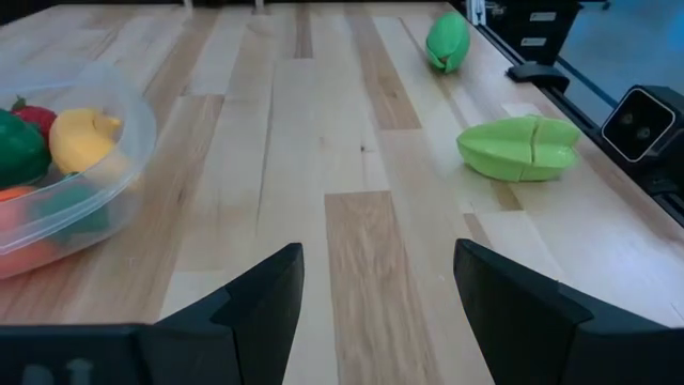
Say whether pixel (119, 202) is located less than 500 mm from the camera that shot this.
yes

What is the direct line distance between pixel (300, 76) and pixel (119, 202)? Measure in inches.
9.2 in

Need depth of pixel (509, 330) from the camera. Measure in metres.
0.077 m

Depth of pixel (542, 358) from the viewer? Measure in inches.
2.6 in

